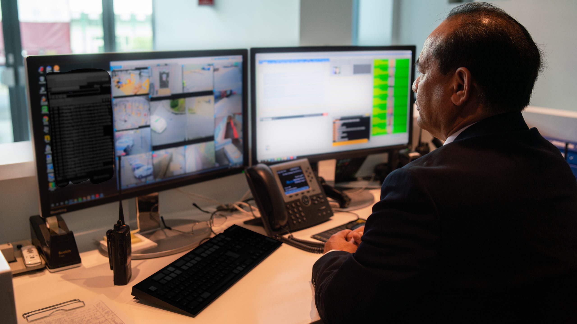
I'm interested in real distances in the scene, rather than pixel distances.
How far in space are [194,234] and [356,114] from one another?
0.75 m

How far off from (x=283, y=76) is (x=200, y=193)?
0.51m

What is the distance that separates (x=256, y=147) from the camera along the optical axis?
147cm

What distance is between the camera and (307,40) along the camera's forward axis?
2.13 metres

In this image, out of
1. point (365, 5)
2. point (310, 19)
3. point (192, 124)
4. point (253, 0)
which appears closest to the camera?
point (192, 124)

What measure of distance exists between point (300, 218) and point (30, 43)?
11.7ft

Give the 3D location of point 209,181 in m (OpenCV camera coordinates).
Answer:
(-0.27, 0.07, 1.51)

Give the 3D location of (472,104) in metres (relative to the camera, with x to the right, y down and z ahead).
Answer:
(0.34, -0.11, 0.82)

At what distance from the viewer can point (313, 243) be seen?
1261 mm

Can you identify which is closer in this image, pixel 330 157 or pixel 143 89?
pixel 143 89

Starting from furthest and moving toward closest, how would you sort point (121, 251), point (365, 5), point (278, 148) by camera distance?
1. point (365, 5)
2. point (278, 148)
3. point (121, 251)

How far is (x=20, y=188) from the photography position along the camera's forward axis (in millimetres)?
1226

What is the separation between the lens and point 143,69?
115 centimetres

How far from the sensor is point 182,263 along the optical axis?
109 centimetres

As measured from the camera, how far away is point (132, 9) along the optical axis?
411 centimetres

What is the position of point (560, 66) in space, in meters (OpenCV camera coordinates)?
(1.29, -0.45, 2.08)

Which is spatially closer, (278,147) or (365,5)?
(278,147)

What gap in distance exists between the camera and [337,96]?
1.58m

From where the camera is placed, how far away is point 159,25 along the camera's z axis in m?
3.57

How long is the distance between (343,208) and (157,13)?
2.71 m

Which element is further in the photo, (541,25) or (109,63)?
(541,25)

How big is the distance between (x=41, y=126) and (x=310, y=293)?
0.73 metres

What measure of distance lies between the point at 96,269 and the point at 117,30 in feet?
11.7
